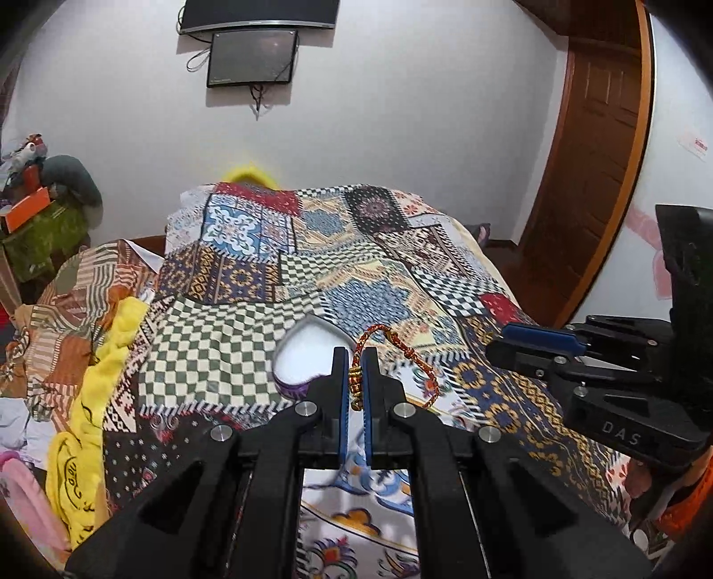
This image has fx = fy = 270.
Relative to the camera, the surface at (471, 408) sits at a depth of 24.6 cm.
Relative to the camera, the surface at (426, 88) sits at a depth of 118.4 cm.
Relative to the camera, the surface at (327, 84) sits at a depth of 106.5 cm.
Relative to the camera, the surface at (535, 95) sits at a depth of 130.9 cm.
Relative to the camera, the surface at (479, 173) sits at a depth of 162.6 cm.
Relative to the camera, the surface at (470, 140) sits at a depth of 145.7 cm.
